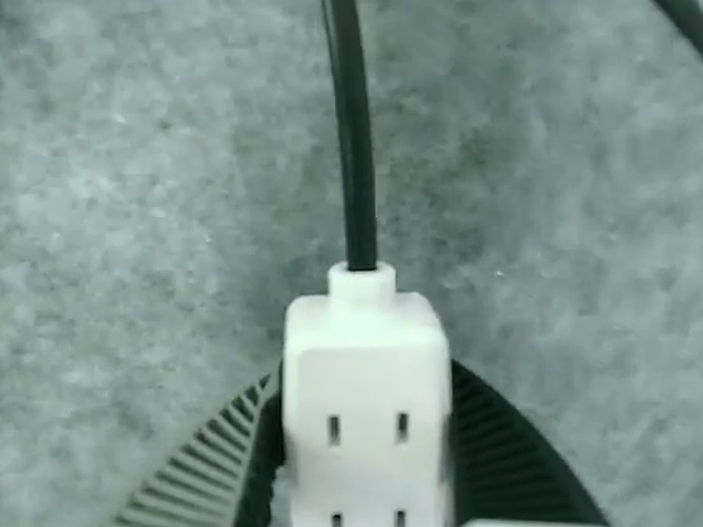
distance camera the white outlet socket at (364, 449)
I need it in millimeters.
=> 100 millimeters
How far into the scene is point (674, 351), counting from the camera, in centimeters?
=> 13.9 centimeters
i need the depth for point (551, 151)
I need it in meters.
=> 0.126 meters
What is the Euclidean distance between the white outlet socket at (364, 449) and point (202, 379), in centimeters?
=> 4.6 centimeters
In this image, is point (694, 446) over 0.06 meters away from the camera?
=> Yes
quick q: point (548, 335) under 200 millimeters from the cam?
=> Yes
